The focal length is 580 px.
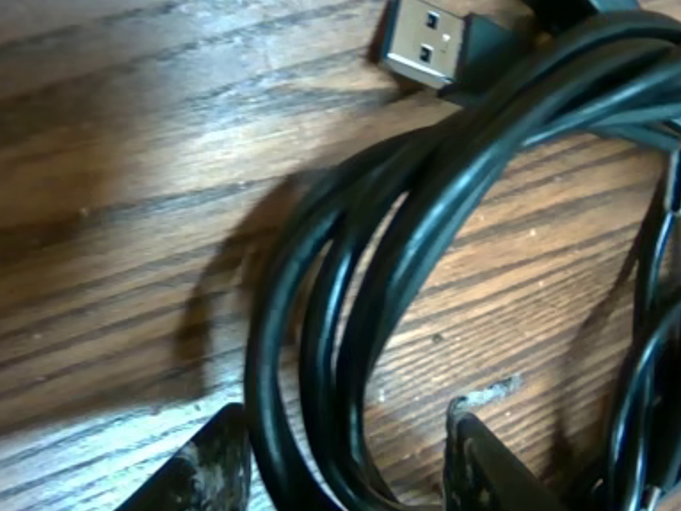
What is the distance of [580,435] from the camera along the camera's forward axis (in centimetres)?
16.2

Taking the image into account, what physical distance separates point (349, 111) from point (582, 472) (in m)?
0.125

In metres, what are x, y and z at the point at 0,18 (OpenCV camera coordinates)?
(-0.044, -0.031, 0.075)

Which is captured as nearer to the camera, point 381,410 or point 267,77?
point 267,77

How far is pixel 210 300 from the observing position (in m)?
0.100

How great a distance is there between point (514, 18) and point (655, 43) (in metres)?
0.028

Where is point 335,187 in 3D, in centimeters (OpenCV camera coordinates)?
(-0.1, -1.1, 9.6)

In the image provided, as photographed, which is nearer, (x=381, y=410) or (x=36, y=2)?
(x=36, y=2)

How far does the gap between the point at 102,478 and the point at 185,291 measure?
0.037 m

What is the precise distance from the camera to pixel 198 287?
3.89 inches

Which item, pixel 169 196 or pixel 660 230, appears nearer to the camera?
pixel 169 196

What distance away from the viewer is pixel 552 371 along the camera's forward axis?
0.148 metres

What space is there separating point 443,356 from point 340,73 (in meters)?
0.066

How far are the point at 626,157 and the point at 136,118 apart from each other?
4.33 inches

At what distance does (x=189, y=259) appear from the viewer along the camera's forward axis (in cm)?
9.6

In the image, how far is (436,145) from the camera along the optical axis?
0.295 ft

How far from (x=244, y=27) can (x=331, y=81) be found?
17 mm

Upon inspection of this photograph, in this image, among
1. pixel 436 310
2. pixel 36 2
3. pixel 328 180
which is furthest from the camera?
pixel 436 310

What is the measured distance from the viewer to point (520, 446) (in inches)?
5.99

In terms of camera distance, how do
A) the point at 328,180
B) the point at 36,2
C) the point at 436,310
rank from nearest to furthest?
the point at 36,2 < the point at 328,180 < the point at 436,310

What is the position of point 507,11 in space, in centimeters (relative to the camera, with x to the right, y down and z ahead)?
(3.2, -4.6, 10.7)

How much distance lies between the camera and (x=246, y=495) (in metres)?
0.093

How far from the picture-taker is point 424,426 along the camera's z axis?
0.438 feet
